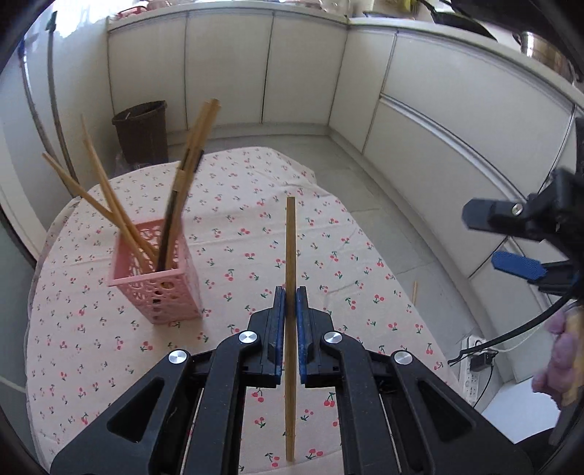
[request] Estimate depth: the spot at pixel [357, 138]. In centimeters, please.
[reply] 101.8
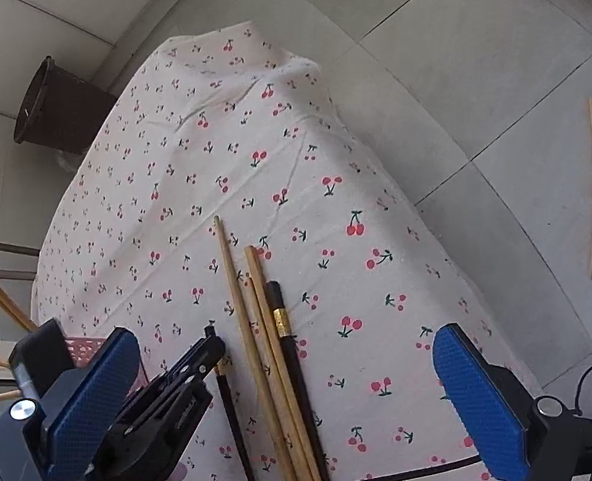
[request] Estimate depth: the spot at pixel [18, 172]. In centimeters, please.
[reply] 88.2
